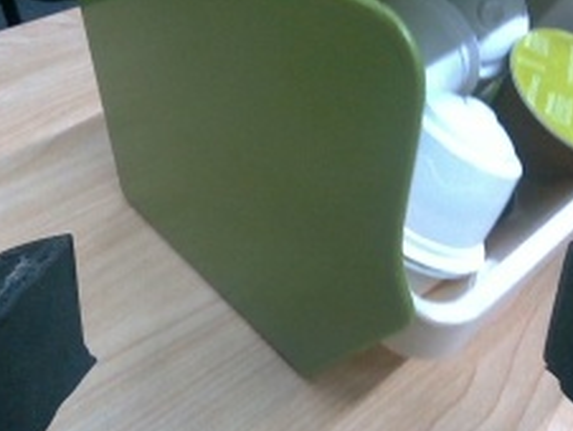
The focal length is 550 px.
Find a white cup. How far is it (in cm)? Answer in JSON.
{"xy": [467, 168], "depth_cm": 13.5}
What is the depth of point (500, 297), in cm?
13.8
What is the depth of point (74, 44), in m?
0.339
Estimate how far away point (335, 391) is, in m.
0.184
